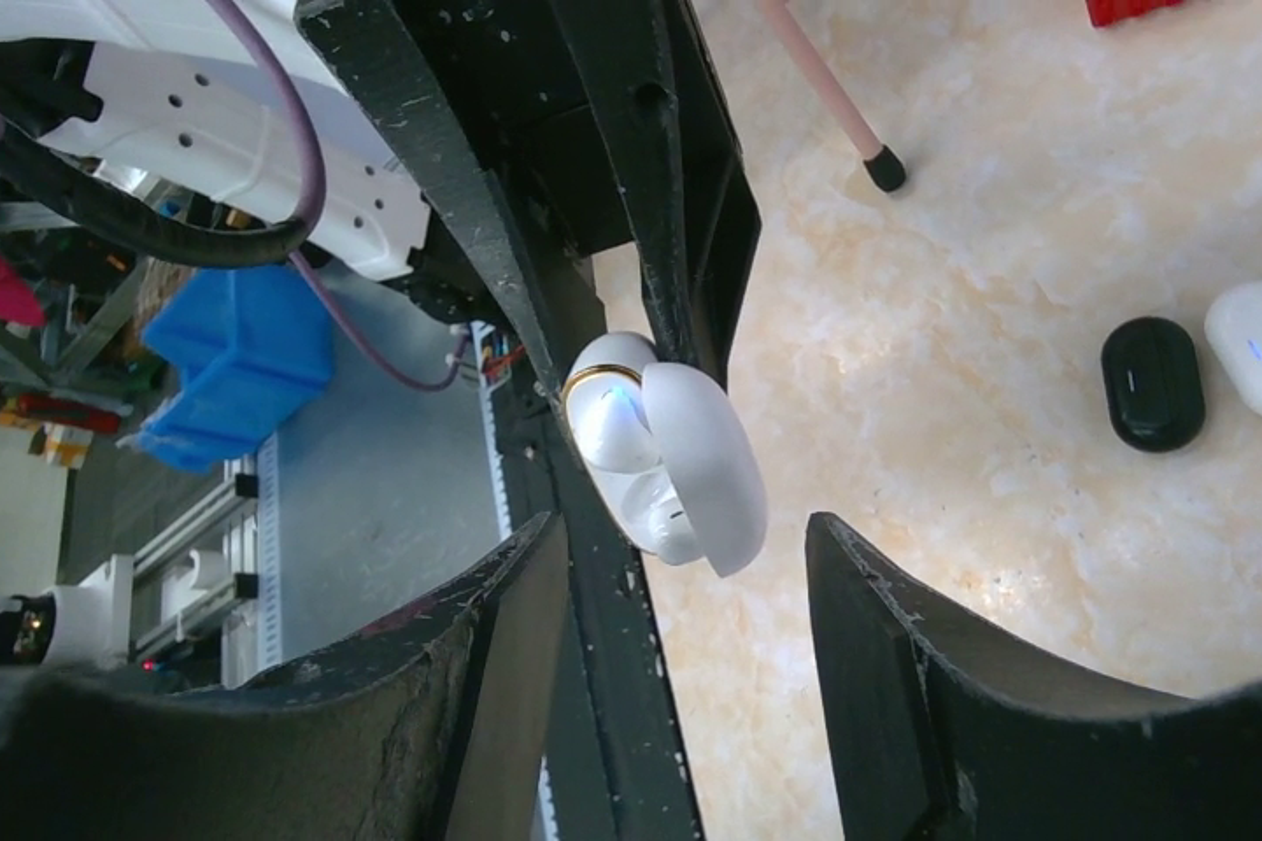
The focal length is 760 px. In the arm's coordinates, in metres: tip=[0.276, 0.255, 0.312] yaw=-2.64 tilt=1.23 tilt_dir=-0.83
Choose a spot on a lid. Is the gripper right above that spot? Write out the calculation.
Lid: pixel (708, 459)
Spot straight below the gripper: (716, 537)
Offset right in the picture ≈ 0.005 m
Offset up in the picture ≈ 0.014 m
Picture right, in the arm's axes = (cos(yaw), sin(yaw)) = (cos(-2.64), sin(-2.64)) = (-0.877, -0.481)
Picture up, in the arm's axes = (-sin(yaw), cos(yaw)) = (0.481, -0.877)
Move = offset right × picture right + offset up × picture up = 0.005 × (-0.877, -0.481) + 0.014 × (0.481, -0.877) = (0.002, -0.015) m
Target = tip + move = (0.276, 0.255) + (0.002, -0.015) = (0.278, 0.240) m
Length of the move = √(0.002² + (-0.015)²) = 0.015 m
Lined up (within 0.02 m)? 0.015 < 0.02, so yes
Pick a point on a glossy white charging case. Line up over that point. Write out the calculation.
Glossy white charging case: pixel (652, 419)
Spot straight below the gripper: (716, 537)
Offset right in the picture ≈ -0.003 m
Offset up in the picture ≈ 0.021 m
Picture right, in the arm's axes = (cos(yaw), sin(yaw)) = (cos(-2.64), sin(-2.64)) = (-0.877, -0.481)
Picture up, in the arm's axes = (-sin(yaw), cos(yaw)) = (0.481, -0.877)
Move = offset right × picture right + offset up × picture up = -0.003 × (-0.877, -0.481) + 0.021 × (0.481, -0.877) = (0.013, -0.017) m
Target = tip + move = (0.276, 0.255) + (0.013, -0.017) = (0.289, 0.238) m
Length of the move = √(0.013² + (-0.017)²) = 0.021 m
Lined up to begin with (within 0.02 m)? 0.021 ≥ 0.02, so no
